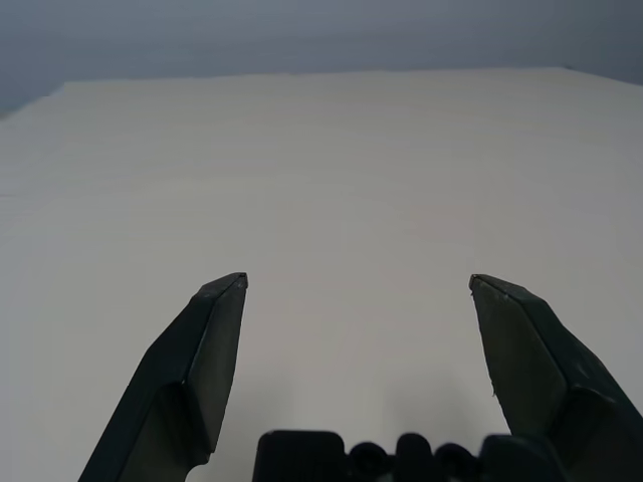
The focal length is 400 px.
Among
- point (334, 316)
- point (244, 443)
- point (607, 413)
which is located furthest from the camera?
point (334, 316)

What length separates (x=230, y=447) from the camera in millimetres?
166

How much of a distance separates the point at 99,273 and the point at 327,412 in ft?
0.588

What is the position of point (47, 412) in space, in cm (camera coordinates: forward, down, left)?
(17.7, 7.5, 12.3)

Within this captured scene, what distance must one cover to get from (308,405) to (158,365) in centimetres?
12.3

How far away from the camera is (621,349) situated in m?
0.223

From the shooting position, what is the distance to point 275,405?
184 millimetres

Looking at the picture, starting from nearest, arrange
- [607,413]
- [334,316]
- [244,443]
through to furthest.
[607,413] → [244,443] → [334,316]

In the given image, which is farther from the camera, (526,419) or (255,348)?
(255,348)

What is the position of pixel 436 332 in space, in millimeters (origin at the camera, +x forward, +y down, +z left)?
(229, 51, -66)

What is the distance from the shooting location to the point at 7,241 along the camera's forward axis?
0.288m

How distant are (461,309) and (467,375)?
53 millimetres

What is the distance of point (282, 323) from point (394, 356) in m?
0.066

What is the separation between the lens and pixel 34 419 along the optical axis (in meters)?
0.174

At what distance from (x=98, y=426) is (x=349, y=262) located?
177 millimetres

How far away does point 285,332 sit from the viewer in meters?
0.224

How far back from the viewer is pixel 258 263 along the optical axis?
0.280 metres

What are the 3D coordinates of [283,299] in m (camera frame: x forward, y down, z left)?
(0.248, 0.034, 0.023)

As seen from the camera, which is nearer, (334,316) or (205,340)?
(205,340)

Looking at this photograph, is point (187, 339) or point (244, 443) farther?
point (244, 443)

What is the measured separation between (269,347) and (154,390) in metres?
0.146

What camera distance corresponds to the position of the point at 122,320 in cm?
22.7

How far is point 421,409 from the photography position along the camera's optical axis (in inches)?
7.30
